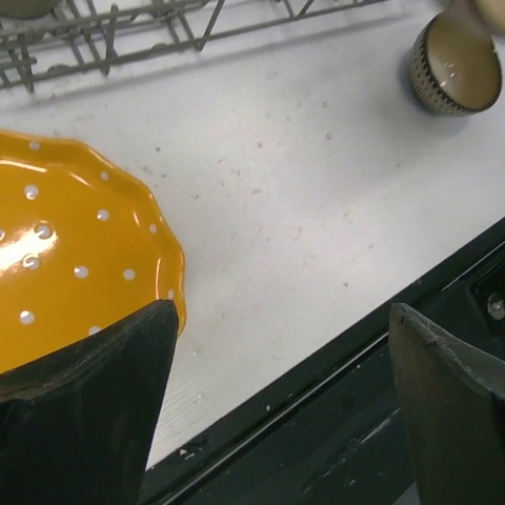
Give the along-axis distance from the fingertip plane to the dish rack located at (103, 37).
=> about 29.2 centimeters
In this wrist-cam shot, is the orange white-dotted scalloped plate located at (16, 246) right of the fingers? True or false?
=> false
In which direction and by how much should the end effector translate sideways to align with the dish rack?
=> left by 15.8 centimeters
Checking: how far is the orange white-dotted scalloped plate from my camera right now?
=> about 28.2 centimeters
